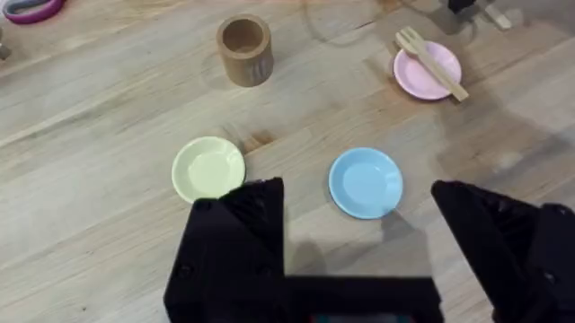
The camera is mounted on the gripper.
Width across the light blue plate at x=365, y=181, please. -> ~7.9 cm.
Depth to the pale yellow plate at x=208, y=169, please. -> ~36.3 cm.
